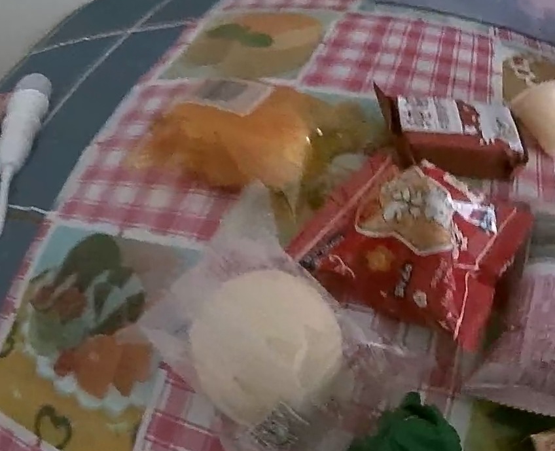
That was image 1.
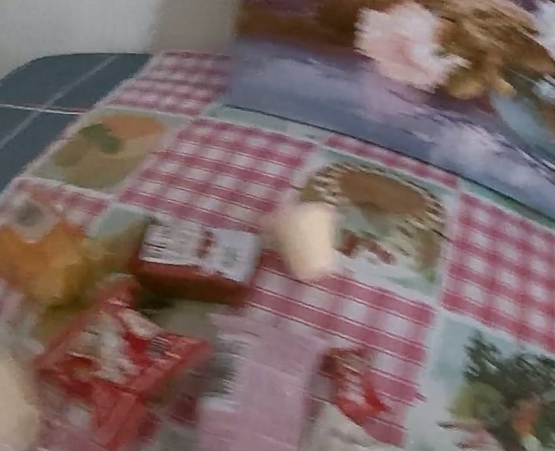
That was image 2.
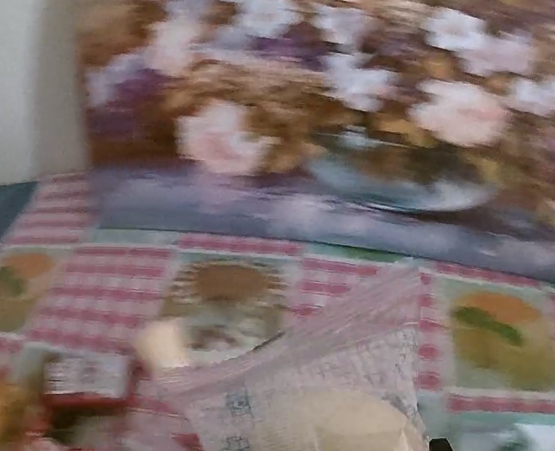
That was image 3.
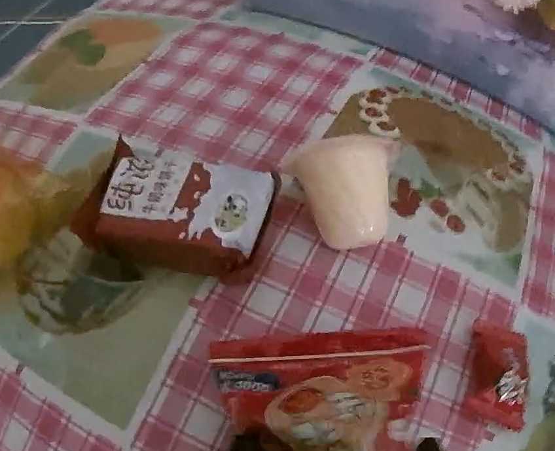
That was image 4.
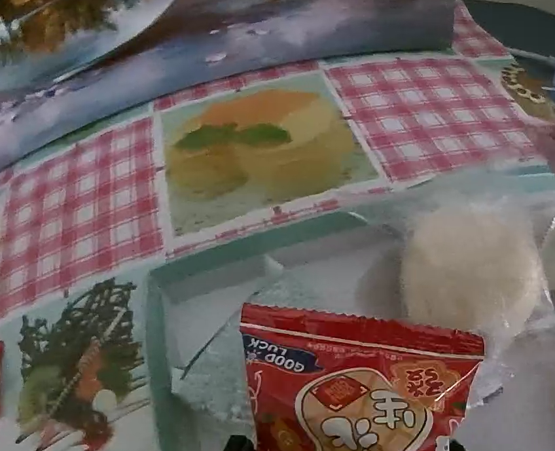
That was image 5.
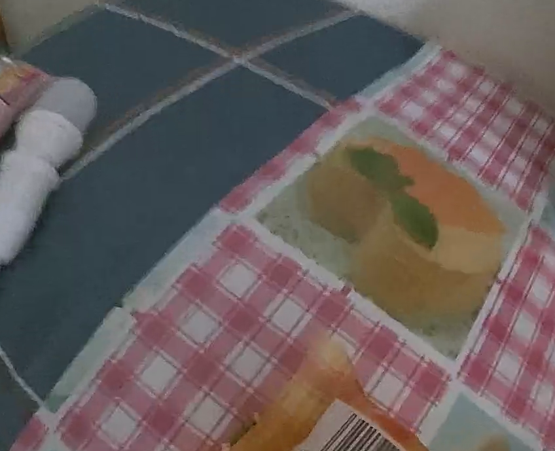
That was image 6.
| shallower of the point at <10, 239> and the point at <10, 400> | The point at <10, 400> |
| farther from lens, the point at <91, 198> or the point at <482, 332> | The point at <91, 198> |
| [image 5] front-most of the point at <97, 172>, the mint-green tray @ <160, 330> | The mint-green tray @ <160, 330> |
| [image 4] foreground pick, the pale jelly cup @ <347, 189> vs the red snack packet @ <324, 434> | The red snack packet |
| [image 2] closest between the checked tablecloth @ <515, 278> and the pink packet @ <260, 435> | The pink packet |
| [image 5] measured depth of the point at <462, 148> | 0.229 m |
